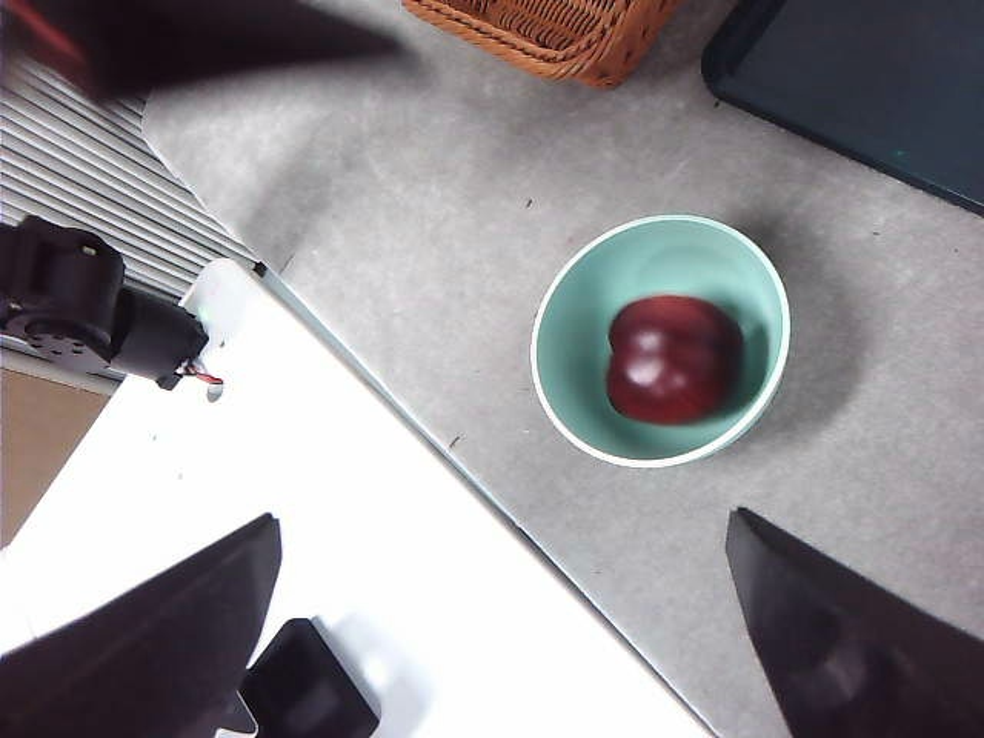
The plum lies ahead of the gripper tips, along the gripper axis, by 18.4 centimetres.
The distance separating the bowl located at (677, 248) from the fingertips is 25.2 centimetres.
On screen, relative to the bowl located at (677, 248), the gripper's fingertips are lower.
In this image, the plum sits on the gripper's right.
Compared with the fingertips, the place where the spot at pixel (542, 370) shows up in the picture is higher.
